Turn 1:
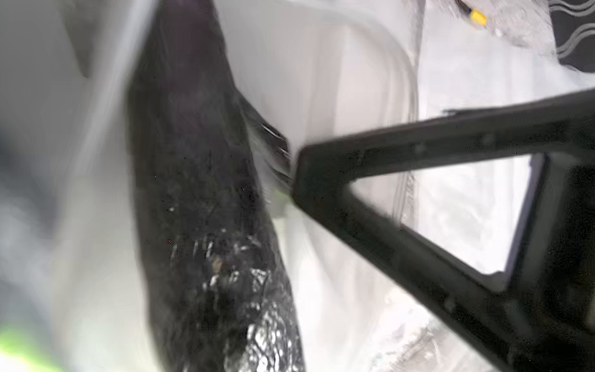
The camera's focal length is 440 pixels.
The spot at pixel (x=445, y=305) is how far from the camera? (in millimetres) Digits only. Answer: 113
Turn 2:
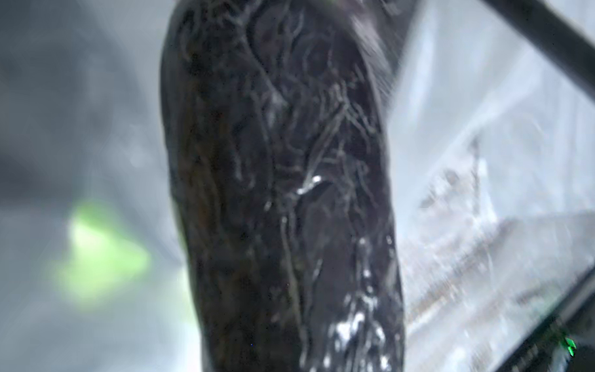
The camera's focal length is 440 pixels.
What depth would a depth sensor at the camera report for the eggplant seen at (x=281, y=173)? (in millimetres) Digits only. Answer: 77
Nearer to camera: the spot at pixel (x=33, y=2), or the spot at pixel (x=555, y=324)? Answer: spot at pixel (x=33, y=2)
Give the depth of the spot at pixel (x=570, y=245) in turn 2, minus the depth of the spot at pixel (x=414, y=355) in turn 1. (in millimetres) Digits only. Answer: 79
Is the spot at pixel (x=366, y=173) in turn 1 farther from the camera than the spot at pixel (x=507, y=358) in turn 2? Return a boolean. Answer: False
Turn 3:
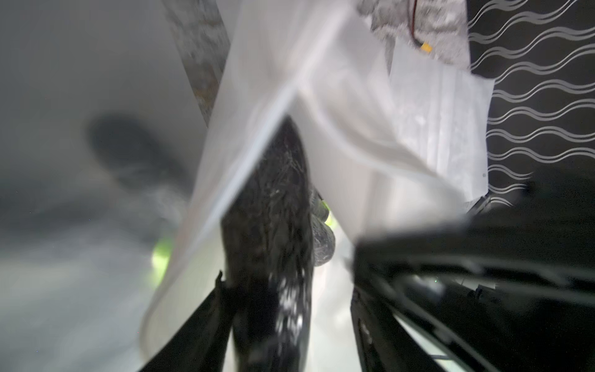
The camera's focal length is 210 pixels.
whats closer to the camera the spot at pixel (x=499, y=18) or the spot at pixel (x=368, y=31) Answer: spot at pixel (x=368, y=31)
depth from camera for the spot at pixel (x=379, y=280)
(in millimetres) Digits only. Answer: 77
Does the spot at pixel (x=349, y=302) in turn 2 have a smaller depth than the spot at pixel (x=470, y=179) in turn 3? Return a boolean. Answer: True
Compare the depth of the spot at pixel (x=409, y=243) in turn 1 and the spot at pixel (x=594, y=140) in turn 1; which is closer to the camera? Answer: spot at pixel (x=594, y=140) in turn 1
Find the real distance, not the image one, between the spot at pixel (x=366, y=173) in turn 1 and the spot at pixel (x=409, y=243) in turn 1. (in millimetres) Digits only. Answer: 23
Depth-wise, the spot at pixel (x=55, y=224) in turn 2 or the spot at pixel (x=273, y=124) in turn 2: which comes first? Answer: spot at pixel (x=273, y=124) in turn 2
